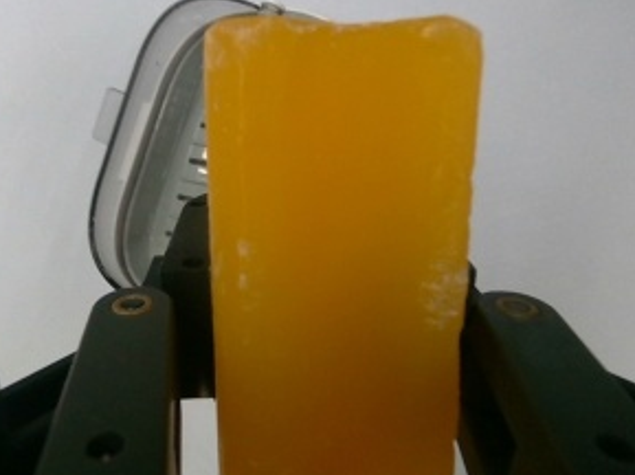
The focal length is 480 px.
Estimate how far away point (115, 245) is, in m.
0.186
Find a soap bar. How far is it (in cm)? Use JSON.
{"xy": [341, 102], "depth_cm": 6.7}
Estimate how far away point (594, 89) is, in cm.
21.3
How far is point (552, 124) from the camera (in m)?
0.214
